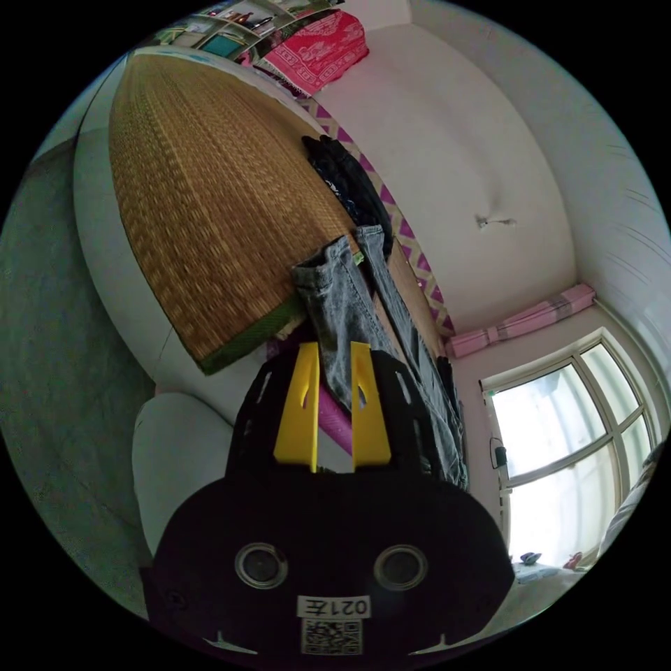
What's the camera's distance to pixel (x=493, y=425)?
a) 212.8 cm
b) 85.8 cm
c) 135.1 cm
c

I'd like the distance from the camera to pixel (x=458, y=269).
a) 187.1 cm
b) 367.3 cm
a

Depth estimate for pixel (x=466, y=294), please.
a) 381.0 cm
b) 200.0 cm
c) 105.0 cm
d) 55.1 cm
b

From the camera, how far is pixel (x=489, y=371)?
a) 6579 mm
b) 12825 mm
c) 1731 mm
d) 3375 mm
c

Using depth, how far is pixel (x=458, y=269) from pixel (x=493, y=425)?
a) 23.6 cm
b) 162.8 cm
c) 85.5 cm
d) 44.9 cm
b

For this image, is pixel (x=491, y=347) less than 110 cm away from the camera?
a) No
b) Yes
a

